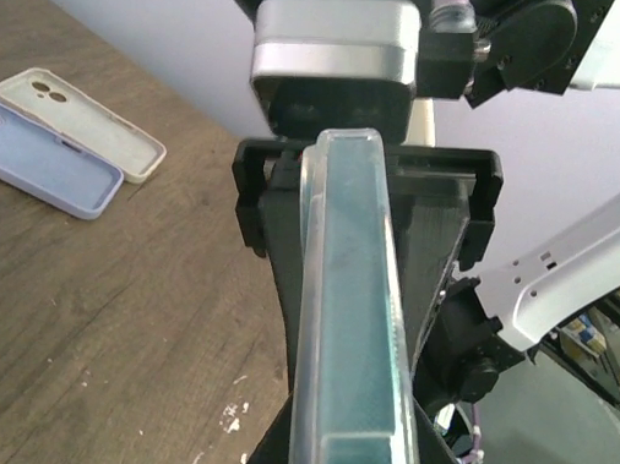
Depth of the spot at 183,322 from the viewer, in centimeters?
41.0cm
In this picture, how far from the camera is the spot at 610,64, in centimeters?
22.9cm
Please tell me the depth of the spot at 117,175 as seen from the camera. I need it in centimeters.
47.3cm
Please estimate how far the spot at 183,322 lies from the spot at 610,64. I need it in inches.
13.9in
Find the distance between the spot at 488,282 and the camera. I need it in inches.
16.3in
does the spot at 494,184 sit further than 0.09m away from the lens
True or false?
True
